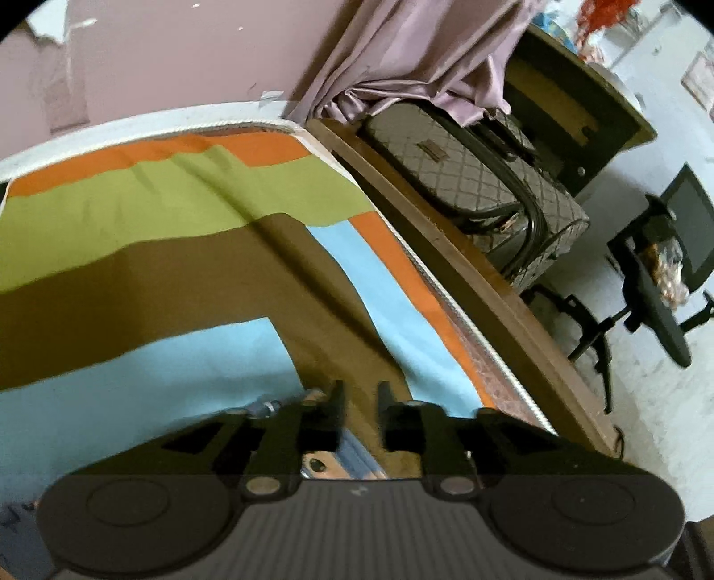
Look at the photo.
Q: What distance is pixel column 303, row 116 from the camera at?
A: Around 0.396 metres.
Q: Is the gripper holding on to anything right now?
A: No, nothing can be seen held between its black fingers.
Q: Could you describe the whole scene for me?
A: A bed with a sheet in orange, green, brown and light blue blocks fills much of the view, next to a pinkish wall and a light purple curtain. Beyond the bed's wooden edge are a quilted bag or case, a wooden table and a black office chair on a pale floor. Black gripper parts show along the bottom.
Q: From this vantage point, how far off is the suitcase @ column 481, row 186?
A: Around 0.355 metres.
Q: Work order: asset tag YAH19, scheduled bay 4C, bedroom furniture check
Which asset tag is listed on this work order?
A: YAH19
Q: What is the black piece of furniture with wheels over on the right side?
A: An office chair
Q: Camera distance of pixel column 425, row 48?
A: Around 0.326 metres.
